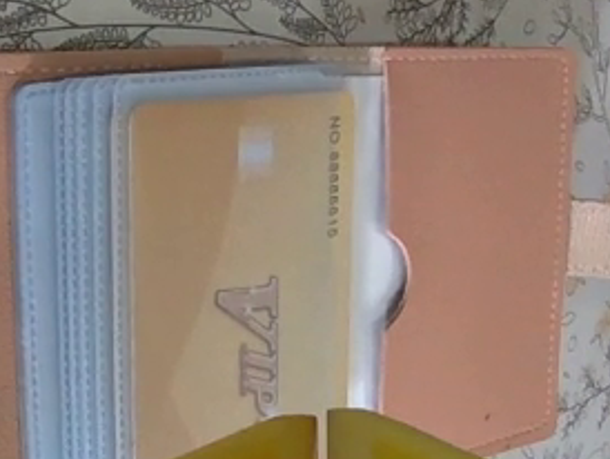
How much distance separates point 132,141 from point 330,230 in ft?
0.169

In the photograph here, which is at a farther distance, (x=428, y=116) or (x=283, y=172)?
(x=428, y=116)

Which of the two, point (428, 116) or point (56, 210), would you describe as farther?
point (428, 116)

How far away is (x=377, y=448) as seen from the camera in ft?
0.275

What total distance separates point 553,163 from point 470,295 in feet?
0.131

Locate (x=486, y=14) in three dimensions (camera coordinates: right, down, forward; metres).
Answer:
(0.052, -0.061, 0.241)

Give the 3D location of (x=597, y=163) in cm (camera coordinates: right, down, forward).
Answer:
(10.6, -2.4, 31.1)

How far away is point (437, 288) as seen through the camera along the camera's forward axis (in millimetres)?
208

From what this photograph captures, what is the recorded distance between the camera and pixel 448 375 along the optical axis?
0.704 feet

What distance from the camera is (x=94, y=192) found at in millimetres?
140

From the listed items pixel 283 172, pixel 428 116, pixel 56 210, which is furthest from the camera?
pixel 428 116

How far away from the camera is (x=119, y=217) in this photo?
0.143 m

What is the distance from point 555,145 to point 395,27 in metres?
0.051

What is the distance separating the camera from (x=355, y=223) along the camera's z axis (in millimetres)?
184

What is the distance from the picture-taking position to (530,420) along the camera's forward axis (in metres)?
0.232

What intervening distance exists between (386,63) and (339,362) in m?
0.065

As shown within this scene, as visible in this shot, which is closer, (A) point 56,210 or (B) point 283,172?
(A) point 56,210

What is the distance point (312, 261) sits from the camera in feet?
0.578

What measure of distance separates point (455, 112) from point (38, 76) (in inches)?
4.04

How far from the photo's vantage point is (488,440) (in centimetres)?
22.5

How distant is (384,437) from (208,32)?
10.4 centimetres

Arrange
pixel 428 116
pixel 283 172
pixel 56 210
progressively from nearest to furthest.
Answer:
1. pixel 56 210
2. pixel 283 172
3. pixel 428 116

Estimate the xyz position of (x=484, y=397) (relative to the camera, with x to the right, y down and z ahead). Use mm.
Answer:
(45, 41, 222)
